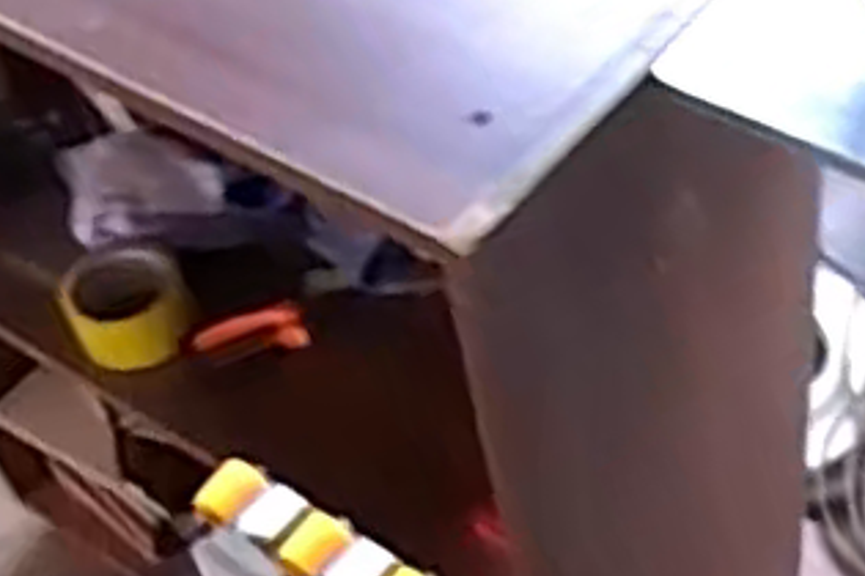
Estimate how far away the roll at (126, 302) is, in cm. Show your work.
Edge pixels: (59, 306), (194, 307)
Physical span ≈ 11.0 cm
Span in pixels = √((194 − 59)² + (307 − 306)²) = 135 px
Focal length ≈ 1560 px
Distance from the camera = focal length × physical span ÷ span in pixels = 1560 × 11.0 ÷ 135 = 127.1 cm
